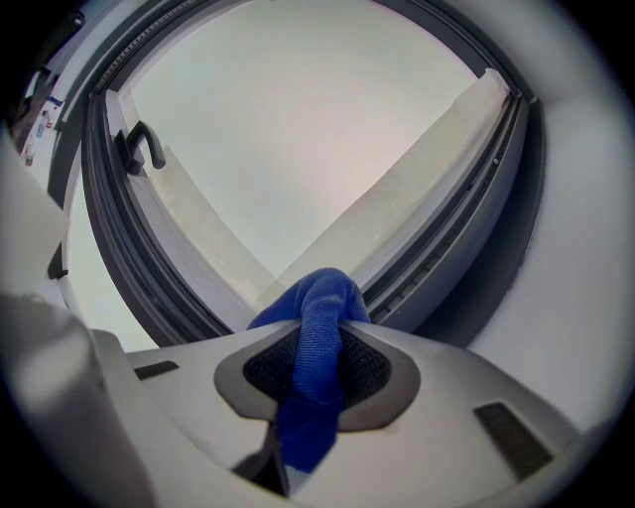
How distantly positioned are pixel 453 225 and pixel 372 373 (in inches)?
5.14

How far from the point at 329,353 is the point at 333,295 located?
0.124 feet

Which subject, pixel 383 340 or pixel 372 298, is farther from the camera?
pixel 372 298

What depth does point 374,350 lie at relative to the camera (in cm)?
6.5

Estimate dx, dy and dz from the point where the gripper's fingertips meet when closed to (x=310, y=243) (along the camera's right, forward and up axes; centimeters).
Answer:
(-0.5, 6.2, 6.0)

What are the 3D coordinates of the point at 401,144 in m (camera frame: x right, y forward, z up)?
(0.103, 0.156, 0.135)

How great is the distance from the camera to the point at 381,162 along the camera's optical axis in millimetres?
159

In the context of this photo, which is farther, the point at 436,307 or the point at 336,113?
the point at 336,113

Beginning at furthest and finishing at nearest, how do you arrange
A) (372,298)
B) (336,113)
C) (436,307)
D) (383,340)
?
(336,113)
(372,298)
(436,307)
(383,340)

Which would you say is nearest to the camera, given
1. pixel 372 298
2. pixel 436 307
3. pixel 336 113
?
pixel 436 307

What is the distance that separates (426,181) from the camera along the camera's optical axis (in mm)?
159

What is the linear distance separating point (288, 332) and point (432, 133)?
288 millimetres

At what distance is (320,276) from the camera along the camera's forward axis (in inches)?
4.37

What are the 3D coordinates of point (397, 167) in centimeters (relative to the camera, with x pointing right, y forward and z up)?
(9.4, 15.9, 10.1)

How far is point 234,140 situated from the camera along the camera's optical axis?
0.145 metres

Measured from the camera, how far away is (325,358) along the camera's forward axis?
0.076 m

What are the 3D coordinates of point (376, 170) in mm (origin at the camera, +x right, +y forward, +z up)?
(66, 160, 94)

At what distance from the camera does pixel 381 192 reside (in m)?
0.162

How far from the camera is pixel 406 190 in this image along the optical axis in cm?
16.1

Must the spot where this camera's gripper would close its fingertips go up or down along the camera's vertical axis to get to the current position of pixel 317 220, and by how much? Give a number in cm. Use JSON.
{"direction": "up", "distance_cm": 8.5}

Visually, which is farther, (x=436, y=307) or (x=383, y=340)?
(x=436, y=307)

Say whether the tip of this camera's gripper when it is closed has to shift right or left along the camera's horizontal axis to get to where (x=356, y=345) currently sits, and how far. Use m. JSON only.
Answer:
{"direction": "right", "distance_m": 0.028}

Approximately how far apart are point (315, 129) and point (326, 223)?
0.376 feet

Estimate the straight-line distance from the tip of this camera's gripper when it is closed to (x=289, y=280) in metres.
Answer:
0.074

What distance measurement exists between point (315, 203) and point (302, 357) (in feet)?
0.469

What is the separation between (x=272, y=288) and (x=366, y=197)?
15.3 cm

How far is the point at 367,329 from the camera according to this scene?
0.083 m
